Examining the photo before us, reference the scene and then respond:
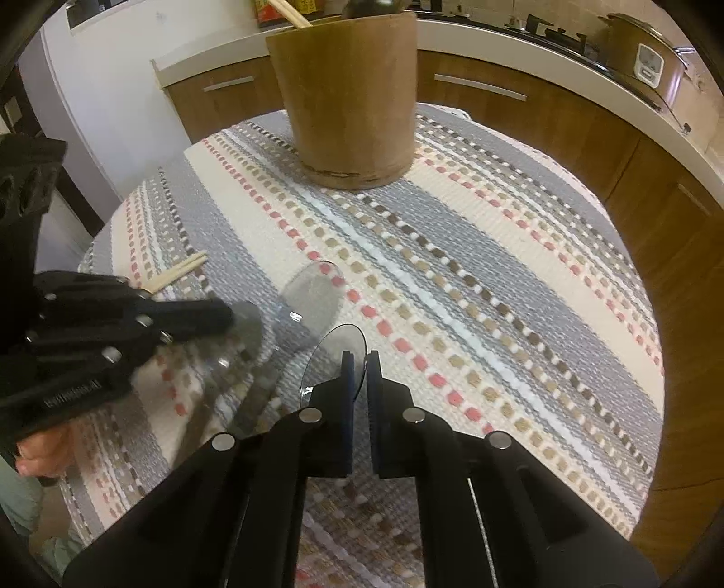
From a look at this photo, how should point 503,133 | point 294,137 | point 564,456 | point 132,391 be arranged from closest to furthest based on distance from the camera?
point 564,456, point 132,391, point 294,137, point 503,133

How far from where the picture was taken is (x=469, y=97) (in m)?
0.33

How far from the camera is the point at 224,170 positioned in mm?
234

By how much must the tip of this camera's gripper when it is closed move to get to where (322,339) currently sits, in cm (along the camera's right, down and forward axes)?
(-2.1, -1.2, 1.8)

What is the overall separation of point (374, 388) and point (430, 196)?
14.9 centimetres

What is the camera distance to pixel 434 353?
139 millimetres

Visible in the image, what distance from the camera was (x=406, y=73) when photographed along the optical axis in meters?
0.13

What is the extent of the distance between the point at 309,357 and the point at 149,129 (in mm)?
713

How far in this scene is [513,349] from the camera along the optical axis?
135 millimetres

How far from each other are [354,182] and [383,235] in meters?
0.05

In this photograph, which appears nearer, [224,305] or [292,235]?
[224,305]

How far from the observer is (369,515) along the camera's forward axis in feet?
0.34

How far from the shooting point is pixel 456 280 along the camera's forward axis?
6.19 inches

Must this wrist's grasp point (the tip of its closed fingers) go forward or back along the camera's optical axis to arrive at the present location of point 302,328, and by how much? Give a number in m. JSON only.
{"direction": "forward", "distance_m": 0.022}

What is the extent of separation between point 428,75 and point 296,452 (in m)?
0.48

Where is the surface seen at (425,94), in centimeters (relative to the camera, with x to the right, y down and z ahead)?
(10.5, -32.1, 35.4)

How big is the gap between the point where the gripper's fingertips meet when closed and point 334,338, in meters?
0.03

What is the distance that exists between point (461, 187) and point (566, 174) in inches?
5.22

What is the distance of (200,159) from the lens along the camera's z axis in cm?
25.6

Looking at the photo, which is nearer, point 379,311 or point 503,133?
point 379,311

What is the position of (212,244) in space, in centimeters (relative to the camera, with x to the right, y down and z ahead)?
(-11.1, -3.8, 18.8)

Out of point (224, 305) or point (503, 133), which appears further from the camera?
point (503, 133)

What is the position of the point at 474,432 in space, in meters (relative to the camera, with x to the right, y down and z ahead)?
(0.057, 0.068, 0.118)

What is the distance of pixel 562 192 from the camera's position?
187mm

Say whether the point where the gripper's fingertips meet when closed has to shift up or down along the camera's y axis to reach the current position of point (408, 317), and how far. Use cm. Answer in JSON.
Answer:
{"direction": "up", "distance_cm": 2.4}

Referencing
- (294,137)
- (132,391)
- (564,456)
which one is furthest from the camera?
(294,137)

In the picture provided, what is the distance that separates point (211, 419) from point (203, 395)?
16 millimetres
